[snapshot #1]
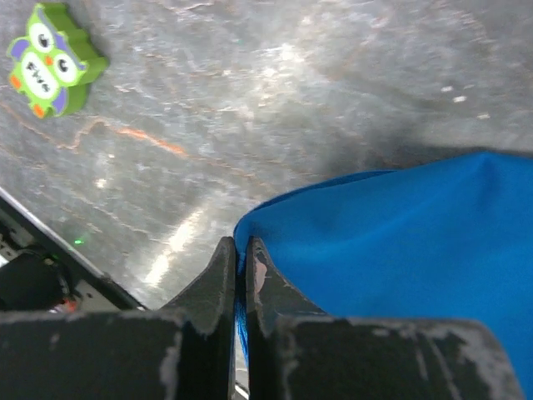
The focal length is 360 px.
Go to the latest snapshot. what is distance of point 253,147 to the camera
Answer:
0.22 meters
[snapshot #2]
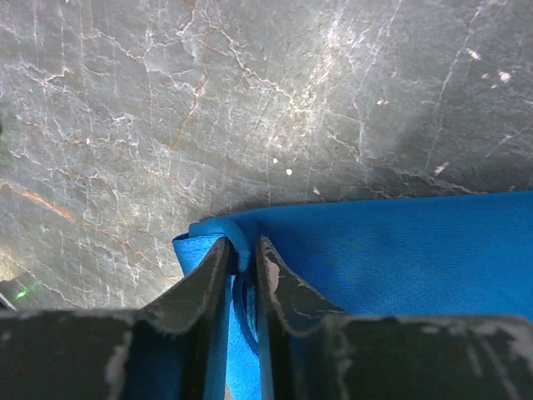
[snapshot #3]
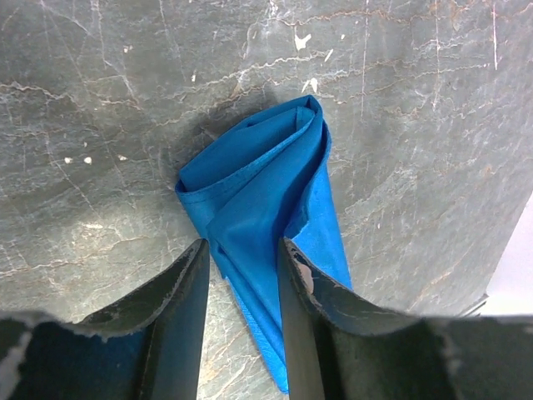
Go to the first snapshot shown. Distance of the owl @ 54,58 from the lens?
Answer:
0.22 meters
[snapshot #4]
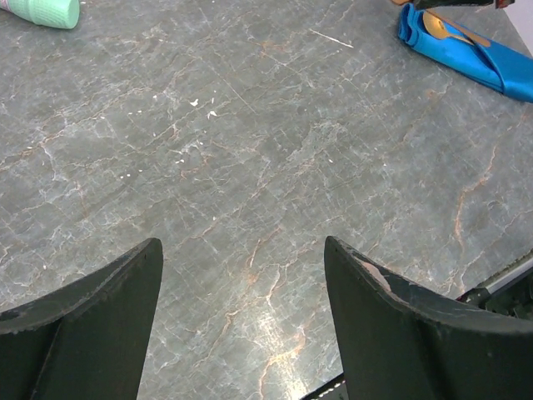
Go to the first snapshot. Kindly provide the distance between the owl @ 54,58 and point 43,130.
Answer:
0.08 meters
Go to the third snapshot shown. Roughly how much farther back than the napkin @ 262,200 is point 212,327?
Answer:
0.06 meters
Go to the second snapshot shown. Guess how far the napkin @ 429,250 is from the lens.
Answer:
0.13 meters
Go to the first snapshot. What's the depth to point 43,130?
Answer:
0.28 meters
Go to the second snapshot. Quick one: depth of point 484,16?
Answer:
0.11 meters
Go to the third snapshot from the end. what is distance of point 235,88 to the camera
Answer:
0.15 meters
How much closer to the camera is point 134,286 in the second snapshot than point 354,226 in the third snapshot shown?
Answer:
0.06 meters
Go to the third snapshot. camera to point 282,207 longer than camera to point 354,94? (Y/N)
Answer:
N
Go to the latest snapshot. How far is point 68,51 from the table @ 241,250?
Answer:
0.30 meters
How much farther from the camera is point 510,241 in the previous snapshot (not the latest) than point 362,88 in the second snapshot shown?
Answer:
0.55 meters
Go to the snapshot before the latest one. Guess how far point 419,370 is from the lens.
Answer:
0.03 meters
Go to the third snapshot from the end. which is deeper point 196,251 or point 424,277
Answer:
point 196,251
